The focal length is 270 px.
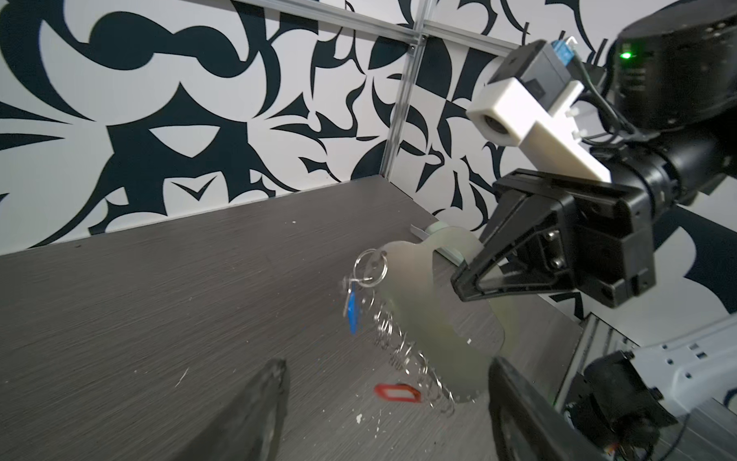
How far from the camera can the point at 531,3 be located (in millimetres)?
569

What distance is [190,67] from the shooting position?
1.691 ft

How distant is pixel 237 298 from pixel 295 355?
0.145 meters

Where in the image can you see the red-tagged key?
(396, 393)

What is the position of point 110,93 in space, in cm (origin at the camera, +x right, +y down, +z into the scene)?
(-42.4, -21.3, 47.1)

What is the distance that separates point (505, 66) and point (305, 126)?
649 millimetres

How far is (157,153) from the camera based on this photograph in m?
0.556

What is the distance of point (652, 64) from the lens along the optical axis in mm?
144

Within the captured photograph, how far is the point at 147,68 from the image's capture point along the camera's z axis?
0.481 meters

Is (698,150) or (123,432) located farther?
(123,432)

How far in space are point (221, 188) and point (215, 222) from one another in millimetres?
92

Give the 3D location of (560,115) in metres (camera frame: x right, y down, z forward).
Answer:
(0.110, -0.061, 0.147)

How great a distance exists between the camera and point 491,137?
17.2 cm

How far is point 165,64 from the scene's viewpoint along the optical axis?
49.2 cm

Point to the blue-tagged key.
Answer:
(352, 309)

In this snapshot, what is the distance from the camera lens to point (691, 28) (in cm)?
12.7

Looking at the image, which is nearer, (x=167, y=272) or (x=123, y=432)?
(x=123, y=432)

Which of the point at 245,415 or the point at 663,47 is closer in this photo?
the point at 245,415

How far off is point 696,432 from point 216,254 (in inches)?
36.32
